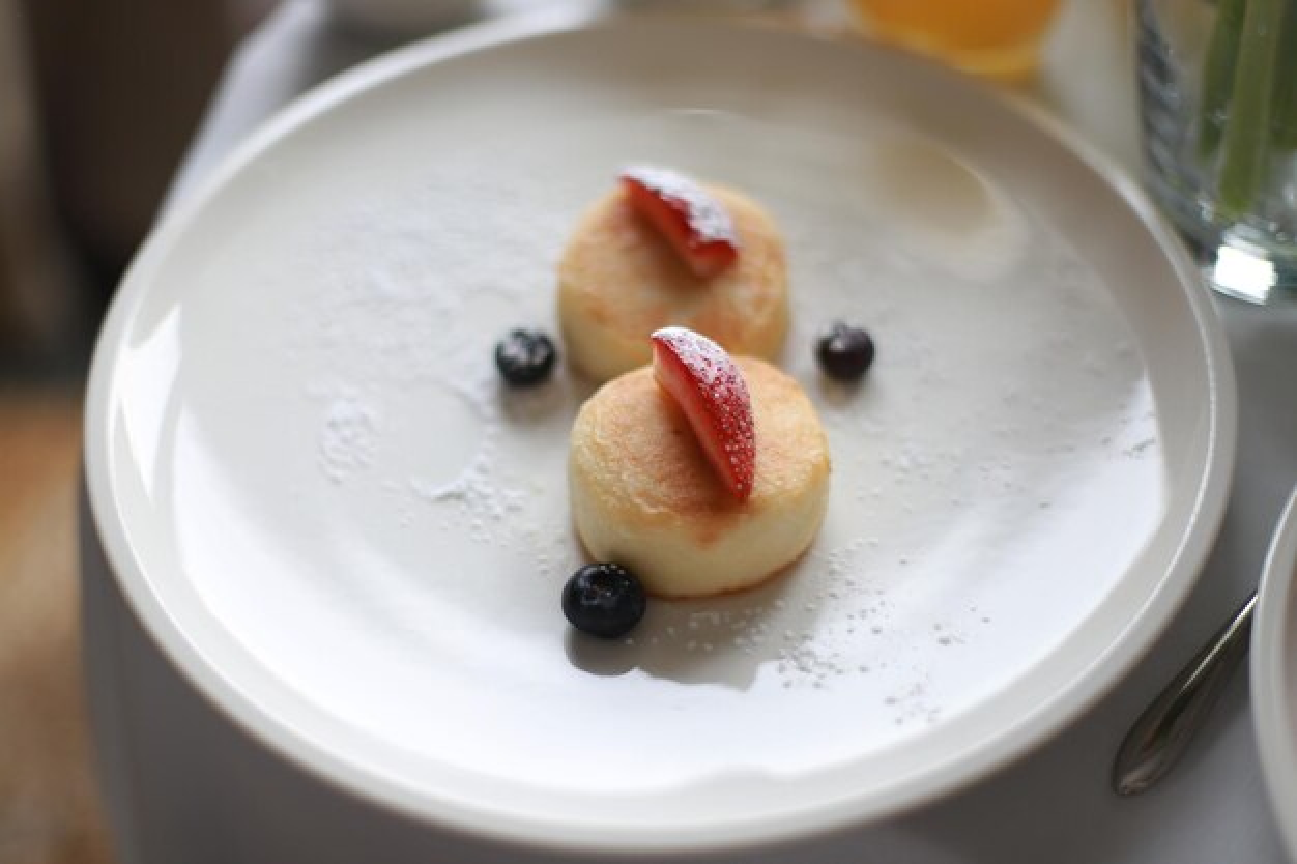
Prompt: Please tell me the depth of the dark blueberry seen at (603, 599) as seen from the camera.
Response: 49.4cm

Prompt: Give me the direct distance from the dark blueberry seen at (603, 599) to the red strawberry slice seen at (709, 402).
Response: 4.8cm

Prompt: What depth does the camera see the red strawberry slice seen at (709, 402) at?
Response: 50.2cm

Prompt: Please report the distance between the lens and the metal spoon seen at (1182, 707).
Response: 47.1cm

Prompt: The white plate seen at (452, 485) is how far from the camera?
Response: 53.7cm

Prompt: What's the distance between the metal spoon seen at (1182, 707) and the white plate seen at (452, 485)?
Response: 17.2cm

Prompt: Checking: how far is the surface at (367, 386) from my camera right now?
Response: 56.1cm

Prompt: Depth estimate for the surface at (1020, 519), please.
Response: 52.0cm

